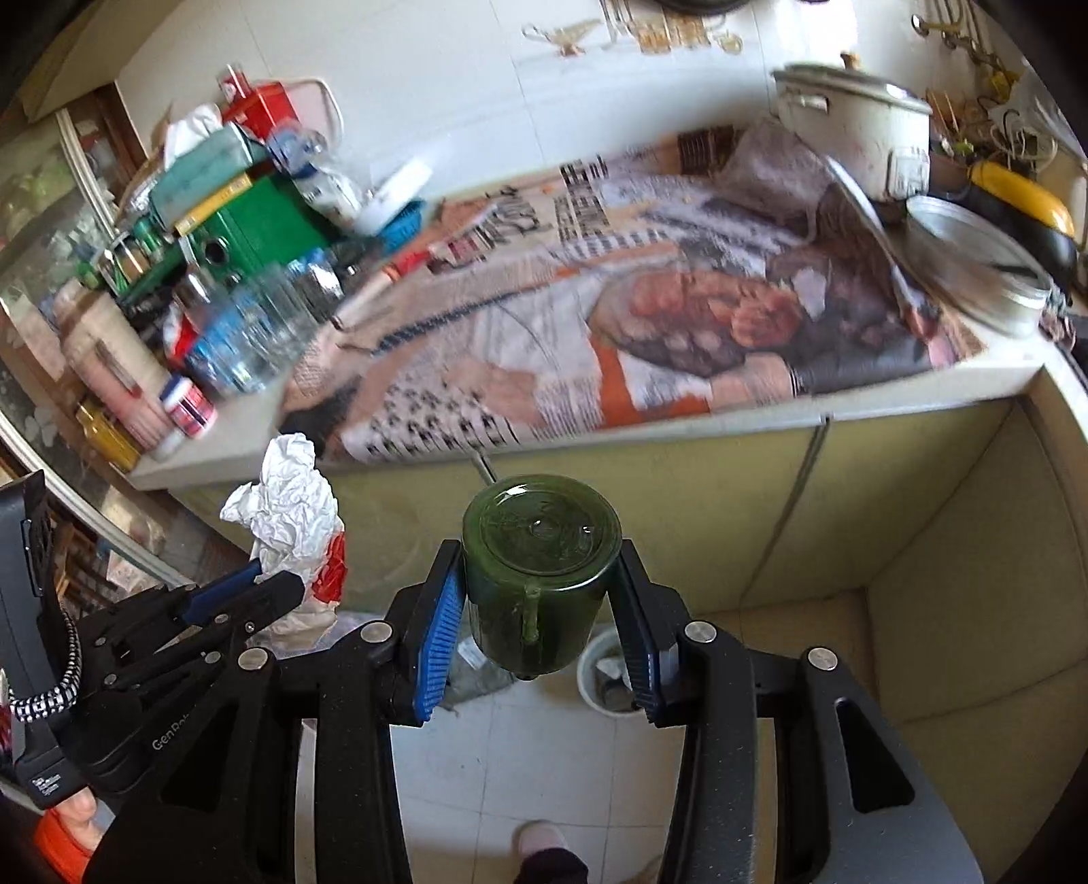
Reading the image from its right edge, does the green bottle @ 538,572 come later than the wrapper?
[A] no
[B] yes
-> [A] no
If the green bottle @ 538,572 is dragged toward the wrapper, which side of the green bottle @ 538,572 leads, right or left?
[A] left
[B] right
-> [A] left
